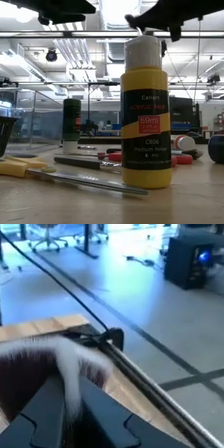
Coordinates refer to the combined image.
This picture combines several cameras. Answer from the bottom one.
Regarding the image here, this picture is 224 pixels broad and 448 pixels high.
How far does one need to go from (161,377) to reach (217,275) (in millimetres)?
2063

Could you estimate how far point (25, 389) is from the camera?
0.365 ft

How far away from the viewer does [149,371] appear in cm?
213.2

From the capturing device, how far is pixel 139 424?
71mm

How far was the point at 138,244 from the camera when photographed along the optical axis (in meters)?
5.204

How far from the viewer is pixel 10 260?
4317 millimetres

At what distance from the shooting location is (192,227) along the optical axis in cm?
389.9

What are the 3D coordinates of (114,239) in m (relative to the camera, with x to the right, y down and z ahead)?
(0.017, -1.673, 5.425)

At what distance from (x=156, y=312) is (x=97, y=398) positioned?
9.660ft

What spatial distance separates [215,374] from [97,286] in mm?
1831

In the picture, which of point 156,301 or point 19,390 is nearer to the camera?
point 19,390

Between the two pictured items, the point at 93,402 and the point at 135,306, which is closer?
the point at 93,402

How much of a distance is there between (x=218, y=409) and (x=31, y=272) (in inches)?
114.78

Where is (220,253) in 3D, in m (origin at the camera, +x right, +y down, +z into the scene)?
(1.145, -0.896, 3.639)

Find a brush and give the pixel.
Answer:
[32,366]

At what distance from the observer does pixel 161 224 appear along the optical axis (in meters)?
5.315

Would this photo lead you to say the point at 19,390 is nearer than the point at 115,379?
Yes

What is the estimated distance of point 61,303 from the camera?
9.882 feet
